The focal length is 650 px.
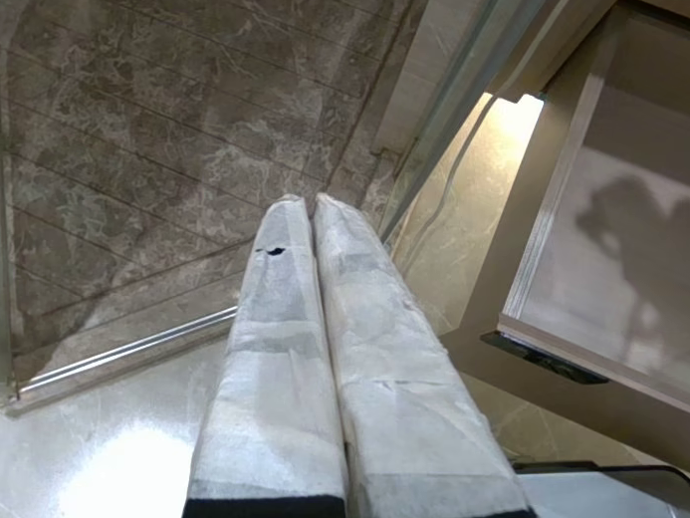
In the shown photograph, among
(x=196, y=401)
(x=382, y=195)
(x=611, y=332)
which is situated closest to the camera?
(x=611, y=332)

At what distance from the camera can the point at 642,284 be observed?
722 mm

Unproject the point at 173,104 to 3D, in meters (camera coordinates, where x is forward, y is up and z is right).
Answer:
(0.892, 0.219, -0.248)

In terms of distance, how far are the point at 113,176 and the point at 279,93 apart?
269 millimetres

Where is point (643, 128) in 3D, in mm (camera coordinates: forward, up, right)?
(763, 144, 320)

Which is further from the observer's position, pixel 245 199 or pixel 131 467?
pixel 245 199

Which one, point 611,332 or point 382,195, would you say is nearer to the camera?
point 611,332

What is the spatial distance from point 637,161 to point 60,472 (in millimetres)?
750

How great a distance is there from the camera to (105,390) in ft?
2.553

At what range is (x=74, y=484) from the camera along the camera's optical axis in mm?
743

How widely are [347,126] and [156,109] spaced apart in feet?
0.903

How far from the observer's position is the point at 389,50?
0.998 meters

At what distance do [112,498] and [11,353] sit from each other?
0.707 ft

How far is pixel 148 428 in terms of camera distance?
2.564ft

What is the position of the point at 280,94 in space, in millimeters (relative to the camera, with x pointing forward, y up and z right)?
(937, 239, -101)

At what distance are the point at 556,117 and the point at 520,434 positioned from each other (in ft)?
1.384

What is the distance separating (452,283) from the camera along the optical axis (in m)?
0.942

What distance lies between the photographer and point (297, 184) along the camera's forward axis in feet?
2.965

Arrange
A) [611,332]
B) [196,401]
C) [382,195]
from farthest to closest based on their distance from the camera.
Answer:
[382,195] > [196,401] > [611,332]

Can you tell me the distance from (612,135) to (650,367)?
24.9 centimetres

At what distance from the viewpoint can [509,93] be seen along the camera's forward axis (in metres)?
0.798

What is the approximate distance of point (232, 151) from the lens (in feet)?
2.940
